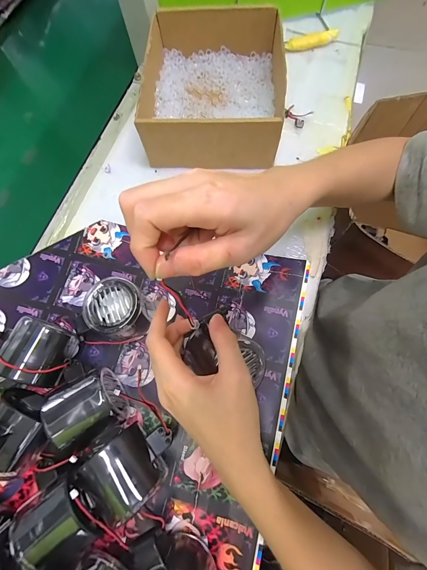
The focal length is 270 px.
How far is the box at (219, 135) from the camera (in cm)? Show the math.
Edge pixels: (210, 8), (210, 169)
Actual span ≈ 21.7 cm
Span in the image = 169 − 8 = 161 px
Distance from the camera = focal length × actual span / span in the image = 270 × 21.7 / 161 = 36.4 cm
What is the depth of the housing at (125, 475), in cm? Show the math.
Edge pixels: (145, 437), (90, 510)
Actual span ≈ 7.9 cm
Span in the image = √((145 − 90)² + (510 − 437)²) = 91 px
Distance from the camera = focal length × actual span / span in the image = 270 × 7.9 / 91 = 23.4 cm
